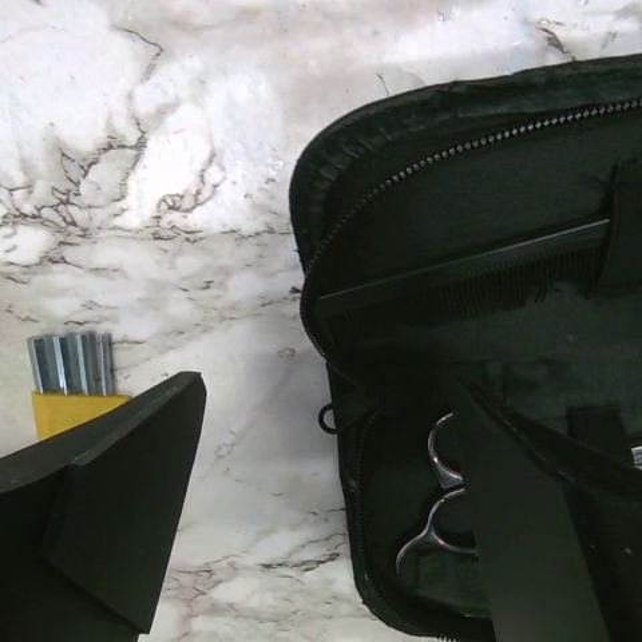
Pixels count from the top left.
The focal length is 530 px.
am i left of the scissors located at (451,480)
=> yep
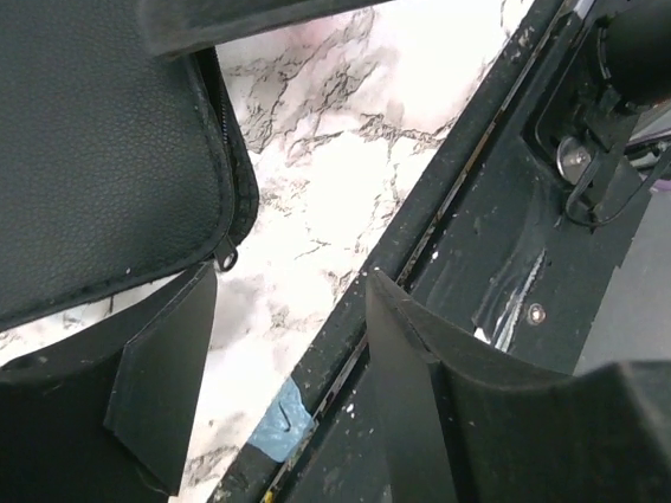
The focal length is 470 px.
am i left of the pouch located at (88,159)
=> nope
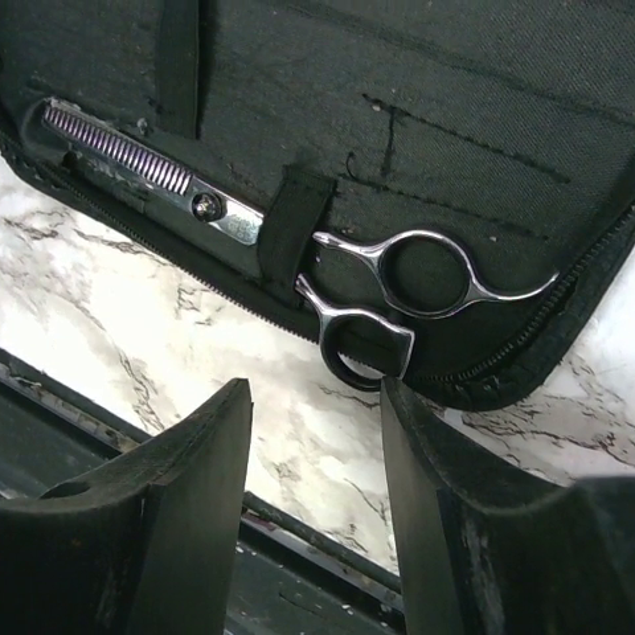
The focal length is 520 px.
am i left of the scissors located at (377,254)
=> yep
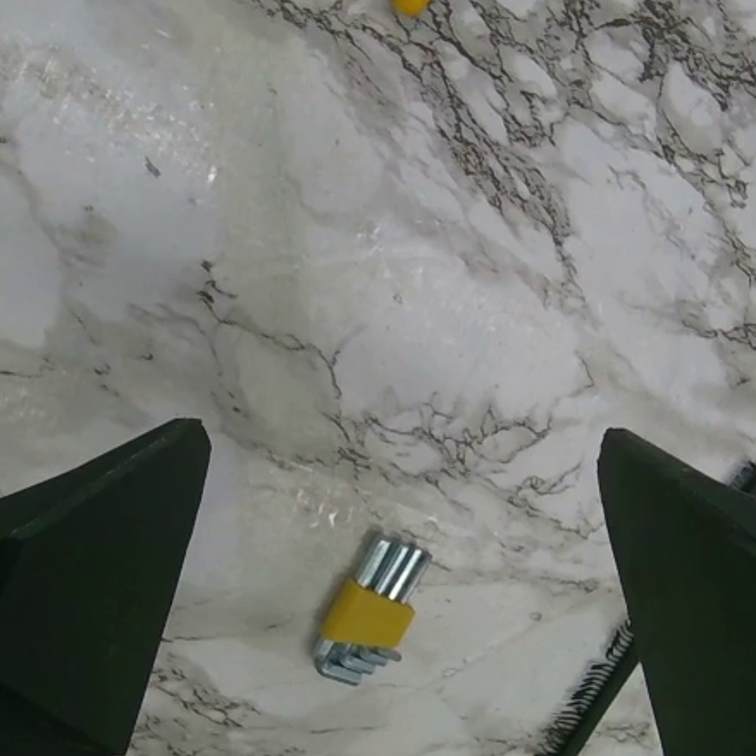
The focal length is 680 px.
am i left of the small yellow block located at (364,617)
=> nope
